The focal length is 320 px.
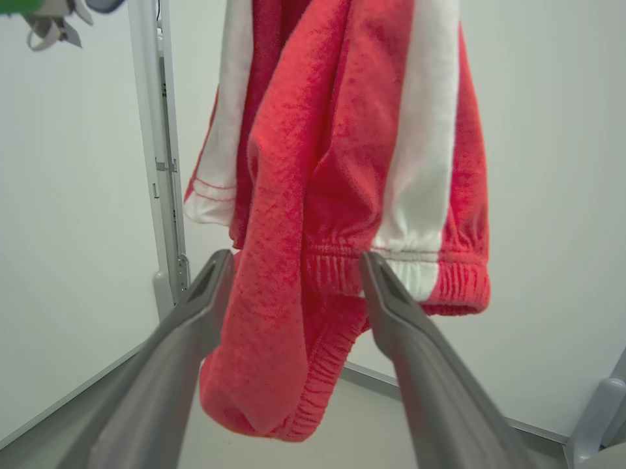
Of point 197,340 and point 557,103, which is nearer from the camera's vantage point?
point 197,340

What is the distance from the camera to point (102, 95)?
53.2 cm

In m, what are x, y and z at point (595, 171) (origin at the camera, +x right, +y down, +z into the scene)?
(0.403, -0.090, 0.478)

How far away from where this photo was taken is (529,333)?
574 millimetres

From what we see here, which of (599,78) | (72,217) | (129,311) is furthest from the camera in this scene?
(129,311)

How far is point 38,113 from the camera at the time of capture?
44.2 centimetres

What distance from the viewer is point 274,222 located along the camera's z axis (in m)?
0.12

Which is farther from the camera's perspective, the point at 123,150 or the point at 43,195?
the point at 123,150

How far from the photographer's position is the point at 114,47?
1.752ft

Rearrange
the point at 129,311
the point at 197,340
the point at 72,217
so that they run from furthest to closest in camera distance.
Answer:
the point at 129,311, the point at 72,217, the point at 197,340

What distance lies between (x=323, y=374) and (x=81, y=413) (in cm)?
75.6

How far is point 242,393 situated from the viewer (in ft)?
0.43

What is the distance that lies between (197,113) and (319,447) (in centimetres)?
72.2

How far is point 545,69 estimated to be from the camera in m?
0.46

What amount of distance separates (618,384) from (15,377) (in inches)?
39.03

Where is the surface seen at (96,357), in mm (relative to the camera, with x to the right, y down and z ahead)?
(-443, 254, 614)

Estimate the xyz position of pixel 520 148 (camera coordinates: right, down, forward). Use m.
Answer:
(0.311, -0.129, 0.502)

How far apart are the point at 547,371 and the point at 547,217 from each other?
276 millimetres

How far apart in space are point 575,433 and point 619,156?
0.48 meters

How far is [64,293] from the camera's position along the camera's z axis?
529 mm

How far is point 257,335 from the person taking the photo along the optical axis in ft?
0.42

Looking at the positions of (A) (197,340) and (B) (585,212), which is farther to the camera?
(B) (585,212)
